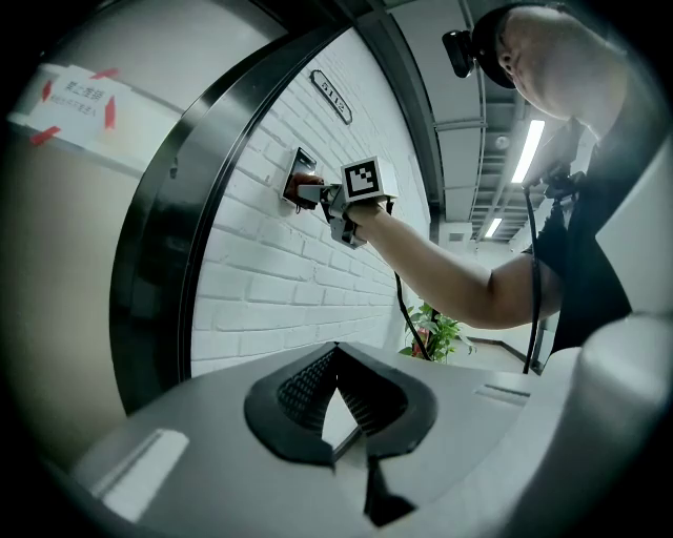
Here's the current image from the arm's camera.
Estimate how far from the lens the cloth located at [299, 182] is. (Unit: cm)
31.9 centimetres

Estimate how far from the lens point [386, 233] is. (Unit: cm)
25.4 centimetres

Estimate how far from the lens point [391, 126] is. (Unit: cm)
103.8 centimetres

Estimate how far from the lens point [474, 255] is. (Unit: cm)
423.8 centimetres

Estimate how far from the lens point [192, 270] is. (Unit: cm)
20.6 centimetres

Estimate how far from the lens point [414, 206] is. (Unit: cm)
176.4 centimetres

